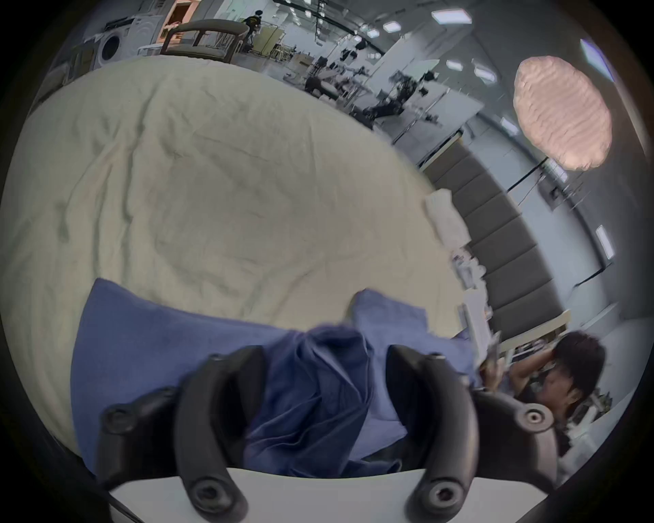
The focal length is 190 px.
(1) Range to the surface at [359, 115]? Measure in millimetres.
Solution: 2076 mm.
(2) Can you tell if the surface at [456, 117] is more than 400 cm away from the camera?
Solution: Nope.
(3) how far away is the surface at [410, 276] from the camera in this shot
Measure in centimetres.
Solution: 32.8 cm.
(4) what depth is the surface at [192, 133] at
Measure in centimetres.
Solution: 19.1 cm.
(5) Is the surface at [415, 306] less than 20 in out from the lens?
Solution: Yep.
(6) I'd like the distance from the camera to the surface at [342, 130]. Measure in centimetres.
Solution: 55.4 cm.
